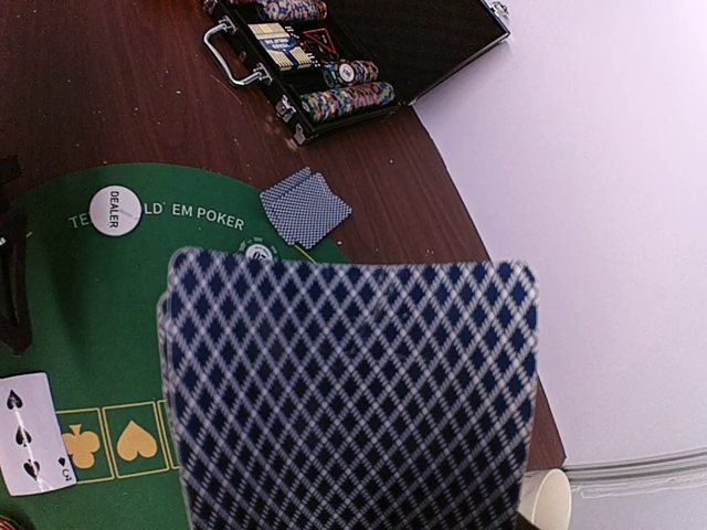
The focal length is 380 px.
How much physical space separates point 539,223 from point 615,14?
349 mm

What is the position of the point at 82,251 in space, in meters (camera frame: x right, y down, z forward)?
(-0.224, -0.009, 0.247)

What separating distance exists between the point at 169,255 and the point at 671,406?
71.9 cm

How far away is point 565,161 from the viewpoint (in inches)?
19.15

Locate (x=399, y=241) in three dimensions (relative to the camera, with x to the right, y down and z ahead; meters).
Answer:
(0.052, -0.027, 0.478)

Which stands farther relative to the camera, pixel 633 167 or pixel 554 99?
pixel 554 99

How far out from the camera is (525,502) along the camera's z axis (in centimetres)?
27.3

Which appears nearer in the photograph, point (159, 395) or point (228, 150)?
point (159, 395)

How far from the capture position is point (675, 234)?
39.2cm

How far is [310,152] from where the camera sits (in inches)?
17.28

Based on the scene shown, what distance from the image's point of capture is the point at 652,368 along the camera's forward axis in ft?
1.461

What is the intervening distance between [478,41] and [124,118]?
486 mm

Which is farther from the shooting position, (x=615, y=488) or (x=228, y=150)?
(x=615, y=488)

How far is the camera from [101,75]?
11.70 inches

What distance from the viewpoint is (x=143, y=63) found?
0.333m

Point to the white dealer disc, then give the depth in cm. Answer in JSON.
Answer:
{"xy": [116, 210], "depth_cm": 27.4}

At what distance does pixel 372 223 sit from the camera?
0.461m

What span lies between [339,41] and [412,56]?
11.9 centimetres
